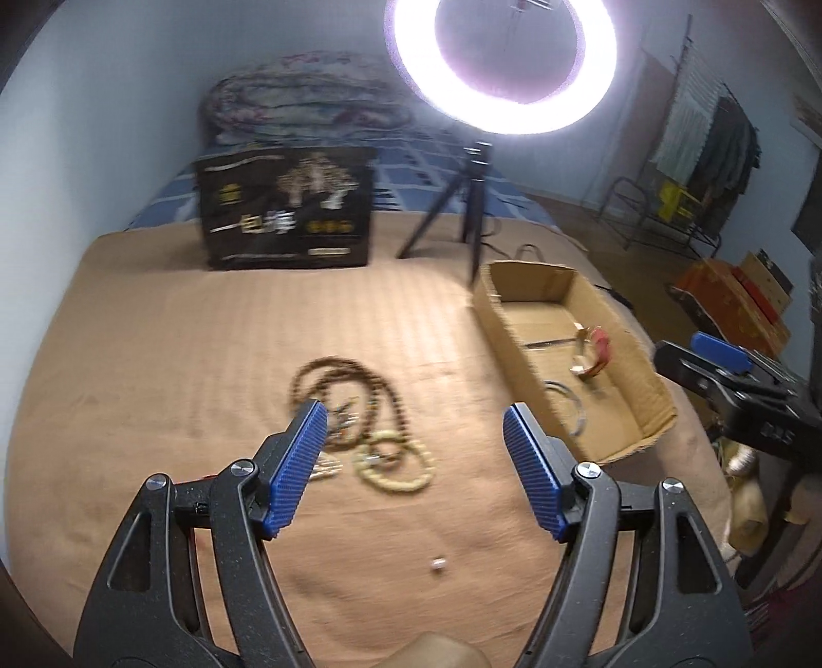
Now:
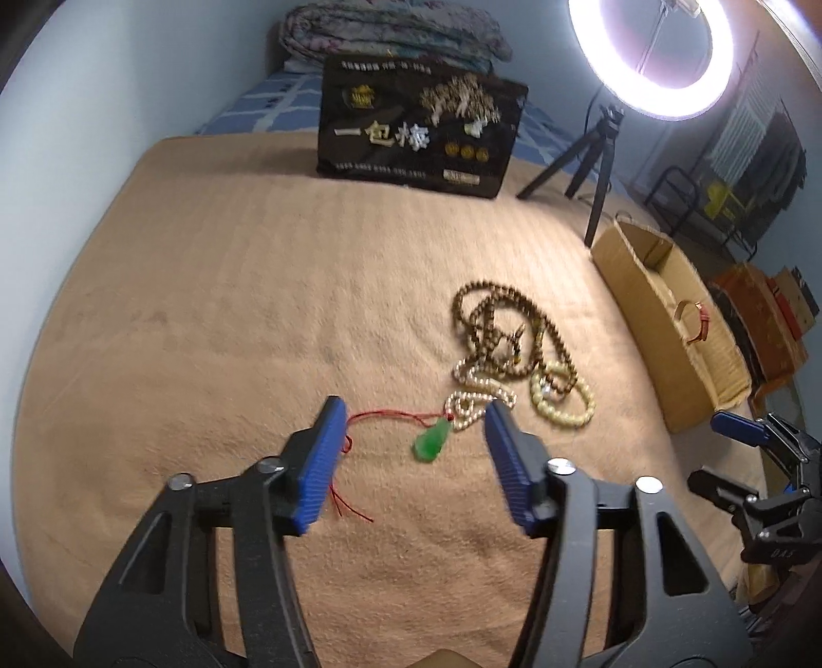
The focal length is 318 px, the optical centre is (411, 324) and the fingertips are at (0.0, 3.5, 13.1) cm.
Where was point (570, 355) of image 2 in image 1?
[409, 421]
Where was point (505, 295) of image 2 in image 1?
[343, 369]
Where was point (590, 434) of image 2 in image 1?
[428, 499]
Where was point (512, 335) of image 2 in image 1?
[339, 408]
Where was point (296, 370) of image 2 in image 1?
[173, 442]
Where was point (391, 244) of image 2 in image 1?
[252, 331]
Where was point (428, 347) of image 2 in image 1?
[266, 423]
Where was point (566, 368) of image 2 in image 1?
[400, 435]
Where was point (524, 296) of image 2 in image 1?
[365, 367]
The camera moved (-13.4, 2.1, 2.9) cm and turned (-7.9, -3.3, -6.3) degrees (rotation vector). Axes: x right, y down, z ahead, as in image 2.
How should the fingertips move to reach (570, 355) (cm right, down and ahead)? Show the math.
Same point in image 1: (409, 421)
Lens distortion: too large to triangulate
Estimated depth ≈ 25.2 cm
Right of the camera ≈ 13.8 cm
Down from the camera ≈ 2.7 cm
From the fingertips = (right, down, depth) − fingertips = (13.8, 2.7, 25.2) − (0.0, 3.5, 13.1) = (13.8, -0.8, 12.1) cm
Would closing now pinch that exact spot? no
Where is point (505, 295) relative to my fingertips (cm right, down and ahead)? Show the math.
Same point in image 1: (343, 369)
Lens distortion: small
With the camera's turn undone = (343, 369) rotated by (7.9, 3.3, 6.3) degrees = (360, 318)
Parallax in x = 360 − 505 = -145 px
Pixels from centre = 360 − 411 = -51 px
Depth = (focal length × move right − pixels from centre × move ahead) ÷ parallax = (318 × (-13.4) − (-51) × 2.9) ÷ (-145) = (-4261.2 − (-147.9)) ÷ (-145) = -4113.3 ÷ (-145) = 28.4 cm
Right of the camera ≈ 8.6 cm
Down from the camera ≈ -2.7 cm
From the fingertips = (right, down, depth) − fingertips = (8.6, -2.7, 28.4) − (0.0, 3.5, 13.1) = (8.6, -6.2, 15.3) cm
Would closing now pinch that exact spot? no
